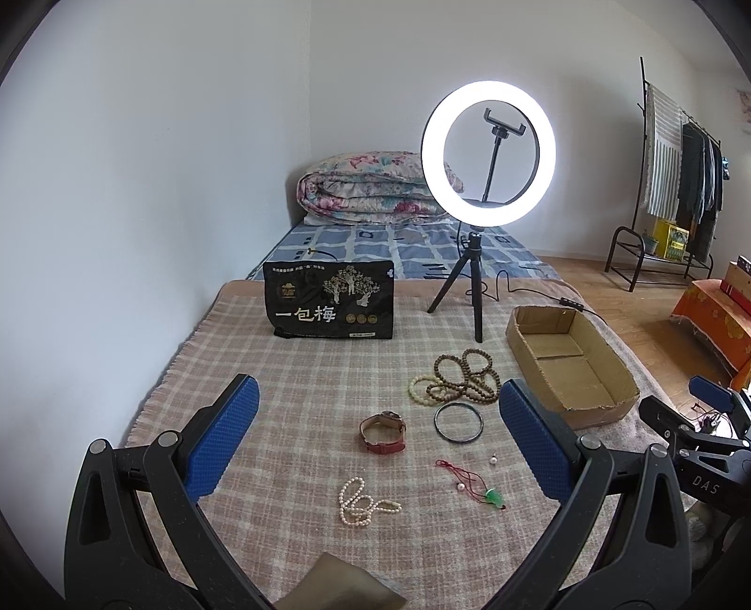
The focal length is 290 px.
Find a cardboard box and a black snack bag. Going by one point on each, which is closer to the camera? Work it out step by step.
Cardboard box: at (569, 365), depth ≈ 43.7 cm
Black snack bag: at (311, 299), depth ≈ 51.3 cm
Compare the depths: 43.7 < 51.3
Closer to the camera: cardboard box
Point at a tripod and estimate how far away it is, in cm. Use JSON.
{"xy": [473, 253], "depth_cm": 51.6}
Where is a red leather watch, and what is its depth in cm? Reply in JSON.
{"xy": [387, 418], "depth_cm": 36.0}
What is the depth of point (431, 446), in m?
0.33
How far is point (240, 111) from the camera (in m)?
0.66
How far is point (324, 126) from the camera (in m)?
1.49
